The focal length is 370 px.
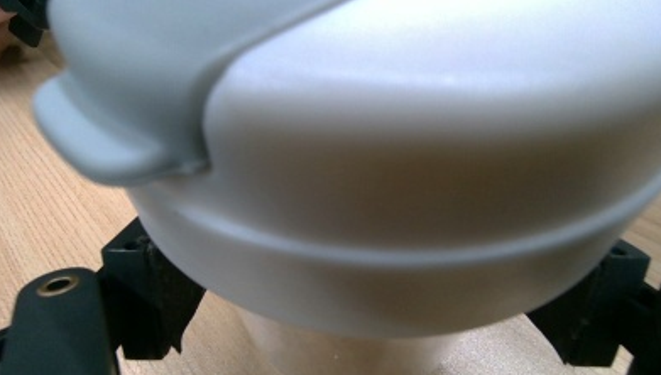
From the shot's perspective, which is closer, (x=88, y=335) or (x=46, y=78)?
(x=88, y=335)

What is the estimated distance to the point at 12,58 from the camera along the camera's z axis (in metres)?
0.258

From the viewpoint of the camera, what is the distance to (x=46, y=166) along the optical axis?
7.30 inches

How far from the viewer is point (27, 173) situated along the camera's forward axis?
183 mm

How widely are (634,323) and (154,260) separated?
0.088 m

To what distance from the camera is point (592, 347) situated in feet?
0.237

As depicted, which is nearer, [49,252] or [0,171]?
[49,252]

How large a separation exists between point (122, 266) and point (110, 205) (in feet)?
0.393

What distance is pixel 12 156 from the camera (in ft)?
0.627

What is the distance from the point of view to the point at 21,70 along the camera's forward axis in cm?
24.7

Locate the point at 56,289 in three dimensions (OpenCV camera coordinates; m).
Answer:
(-0.048, 0.018, 0.062)

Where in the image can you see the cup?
[386, 156]

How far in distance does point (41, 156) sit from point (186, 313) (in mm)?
171

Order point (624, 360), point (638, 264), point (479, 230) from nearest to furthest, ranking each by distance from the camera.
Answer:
point (479, 230)
point (638, 264)
point (624, 360)

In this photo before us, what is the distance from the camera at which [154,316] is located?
0.228 ft

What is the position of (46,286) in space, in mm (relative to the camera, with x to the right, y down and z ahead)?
(-49, 17, 61)

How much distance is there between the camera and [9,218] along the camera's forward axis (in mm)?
164

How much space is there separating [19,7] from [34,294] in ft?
0.697
